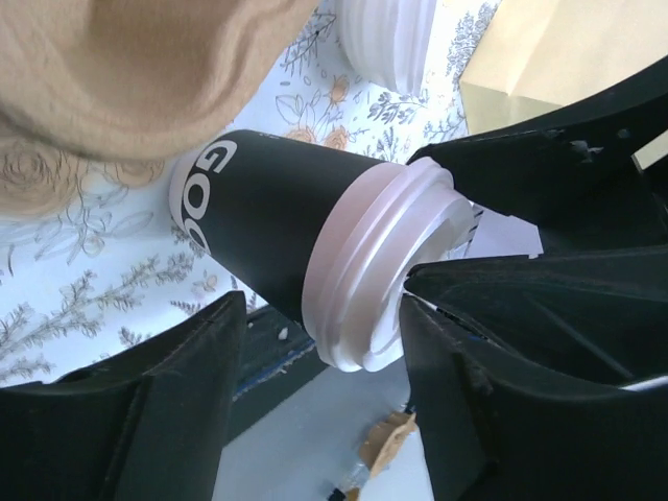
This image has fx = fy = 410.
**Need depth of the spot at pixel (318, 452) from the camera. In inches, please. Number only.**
22.0

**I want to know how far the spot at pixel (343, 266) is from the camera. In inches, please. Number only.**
5.0

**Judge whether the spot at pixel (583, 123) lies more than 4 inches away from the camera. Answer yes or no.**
Yes

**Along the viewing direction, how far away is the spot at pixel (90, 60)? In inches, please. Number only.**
4.1

